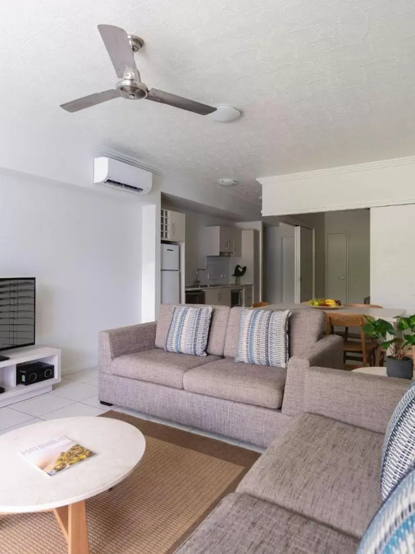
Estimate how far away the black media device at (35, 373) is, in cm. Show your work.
Endpoints: (16, 375), (54, 370)
Physical size ≈ 35.6 cm
Apparent size = √((54 − 16)² + (375 − 370)²) = 38 px
Focal length ≈ 370 px
Distance from the camera = focal length × physical size ÷ apparent size = 370 × 35.6 ÷ 38 = 346.6 cm
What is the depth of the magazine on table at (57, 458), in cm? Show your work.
Endpoints: (21, 455), (94, 453)
Physical size ≈ 31.1 cm
Apparent size = √((94 − 21)² + (455 − 453)²) = 73 px
Distance from the camera = focal length × physical size ÷ apparent size = 370 × 31.1 ÷ 73 = 157.6 cm
